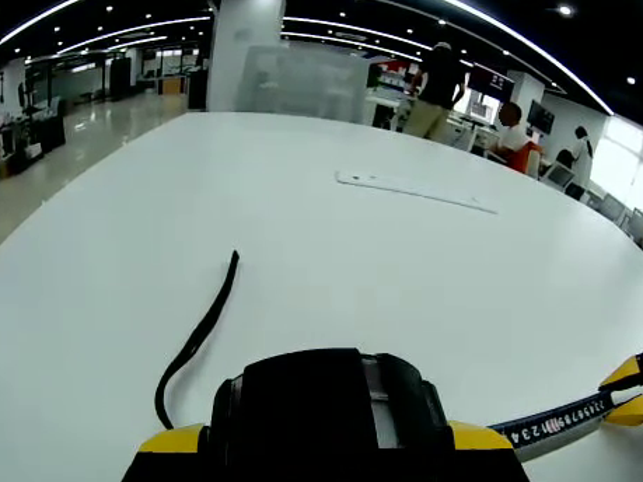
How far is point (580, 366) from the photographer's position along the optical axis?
0.609 ft

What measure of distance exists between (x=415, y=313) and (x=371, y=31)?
267.62 inches

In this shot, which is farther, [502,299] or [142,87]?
[142,87]

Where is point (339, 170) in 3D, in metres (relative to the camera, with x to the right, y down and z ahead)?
(0.029, -0.117, 0.482)

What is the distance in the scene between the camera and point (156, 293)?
0.20 metres

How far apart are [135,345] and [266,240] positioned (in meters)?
0.15

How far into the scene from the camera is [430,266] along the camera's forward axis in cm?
28.1

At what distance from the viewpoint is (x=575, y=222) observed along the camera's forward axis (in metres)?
0.64

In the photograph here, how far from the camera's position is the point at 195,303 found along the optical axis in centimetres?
19.8

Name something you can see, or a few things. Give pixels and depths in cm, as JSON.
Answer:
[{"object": "black round tape-measure case", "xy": [325, 437], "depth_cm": 6.1}]

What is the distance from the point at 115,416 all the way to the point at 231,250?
0.17 metres

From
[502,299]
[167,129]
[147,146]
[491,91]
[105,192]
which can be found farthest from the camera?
[491,91]

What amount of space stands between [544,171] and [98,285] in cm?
432.1

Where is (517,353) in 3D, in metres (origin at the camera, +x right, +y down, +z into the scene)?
(0.163, 0.089, 0.195)

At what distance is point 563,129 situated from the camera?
4232mm

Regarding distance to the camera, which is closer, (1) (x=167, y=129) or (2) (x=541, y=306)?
(2) (x=541, y=306)

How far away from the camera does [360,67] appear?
3.167ft

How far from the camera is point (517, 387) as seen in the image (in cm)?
16.6
